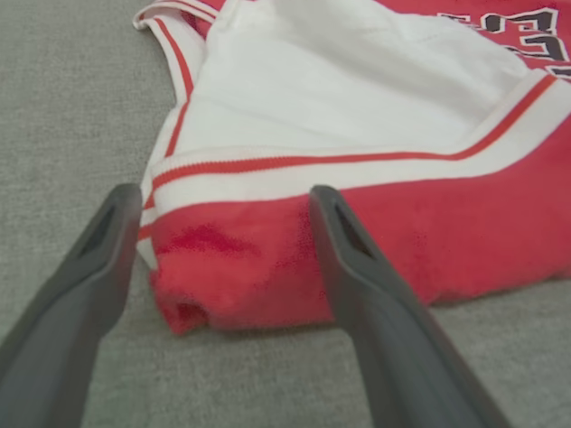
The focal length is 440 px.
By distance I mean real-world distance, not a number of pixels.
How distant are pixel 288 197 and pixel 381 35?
10.0 cm

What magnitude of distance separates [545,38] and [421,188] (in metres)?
0.156

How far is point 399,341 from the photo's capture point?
72 mm

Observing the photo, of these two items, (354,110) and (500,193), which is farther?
(354,110)

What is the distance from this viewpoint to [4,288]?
113mm

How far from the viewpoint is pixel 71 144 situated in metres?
0.148

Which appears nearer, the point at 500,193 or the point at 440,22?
the point at 500,193

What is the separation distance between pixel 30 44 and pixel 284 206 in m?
0.163

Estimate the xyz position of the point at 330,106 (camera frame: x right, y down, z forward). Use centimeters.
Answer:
(1.7, -4.1, 16.7)

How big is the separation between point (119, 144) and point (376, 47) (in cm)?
10.9

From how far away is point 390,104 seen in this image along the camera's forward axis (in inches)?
6.79

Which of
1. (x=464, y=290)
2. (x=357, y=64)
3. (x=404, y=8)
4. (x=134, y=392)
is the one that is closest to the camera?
(x=134, y=392)

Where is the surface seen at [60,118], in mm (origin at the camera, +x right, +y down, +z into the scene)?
(-85, -36, 156)

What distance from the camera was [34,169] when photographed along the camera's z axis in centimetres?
13.9

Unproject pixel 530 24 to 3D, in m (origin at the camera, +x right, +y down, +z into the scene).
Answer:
(0.133, -0.103, 0.241)

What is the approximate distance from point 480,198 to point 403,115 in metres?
0.048

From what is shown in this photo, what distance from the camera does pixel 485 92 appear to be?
17.2 cm

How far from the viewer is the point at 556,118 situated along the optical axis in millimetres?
165

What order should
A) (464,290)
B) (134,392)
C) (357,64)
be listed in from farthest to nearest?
1. (357,64)
2. (464,290)
3. (134,392)

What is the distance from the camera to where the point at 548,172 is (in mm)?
155

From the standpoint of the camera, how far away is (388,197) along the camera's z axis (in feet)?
0.413

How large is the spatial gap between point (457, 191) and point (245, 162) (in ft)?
0.208
